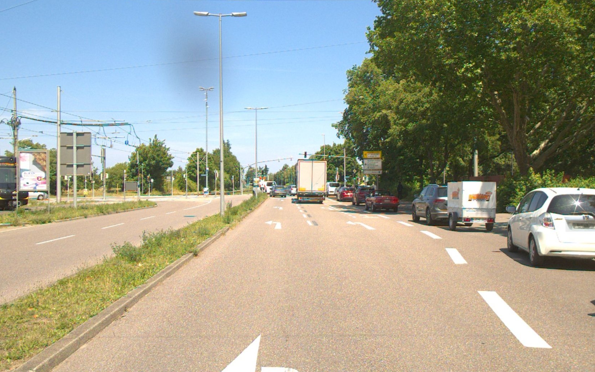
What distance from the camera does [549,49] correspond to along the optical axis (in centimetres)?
2975

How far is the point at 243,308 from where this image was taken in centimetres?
727

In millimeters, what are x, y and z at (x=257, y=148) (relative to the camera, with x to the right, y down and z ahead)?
(-3985, -3501, 57290)

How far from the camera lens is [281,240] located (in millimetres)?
16286

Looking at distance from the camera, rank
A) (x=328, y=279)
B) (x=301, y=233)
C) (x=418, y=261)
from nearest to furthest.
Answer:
(x=328, y=279), (x=418, y=261), (x=301, y=233)

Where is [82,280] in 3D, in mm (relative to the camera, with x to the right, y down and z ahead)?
(-3282, 1380, 8887)

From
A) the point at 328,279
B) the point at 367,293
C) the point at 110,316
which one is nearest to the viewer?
the point at 110,316

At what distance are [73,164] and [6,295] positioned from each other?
2729 centimetres

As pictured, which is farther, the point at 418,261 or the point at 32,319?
the point at 418,261

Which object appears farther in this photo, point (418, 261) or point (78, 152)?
point (78, 152)

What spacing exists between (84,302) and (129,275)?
1.60 meters

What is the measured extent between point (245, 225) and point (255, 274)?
492 inches

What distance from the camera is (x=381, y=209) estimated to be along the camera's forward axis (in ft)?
118

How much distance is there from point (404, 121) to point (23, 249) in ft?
128

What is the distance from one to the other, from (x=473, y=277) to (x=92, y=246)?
33.3 ft

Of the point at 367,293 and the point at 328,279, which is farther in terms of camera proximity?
the point at 328,279

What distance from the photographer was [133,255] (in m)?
11.2

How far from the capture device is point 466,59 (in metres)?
30.1

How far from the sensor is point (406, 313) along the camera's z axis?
7.04 m

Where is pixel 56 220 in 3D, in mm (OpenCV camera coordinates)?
(-11201, 1546, 27097)

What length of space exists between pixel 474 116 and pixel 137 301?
1323 inches

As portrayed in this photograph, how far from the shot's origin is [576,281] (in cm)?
940

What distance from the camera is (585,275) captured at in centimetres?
1012
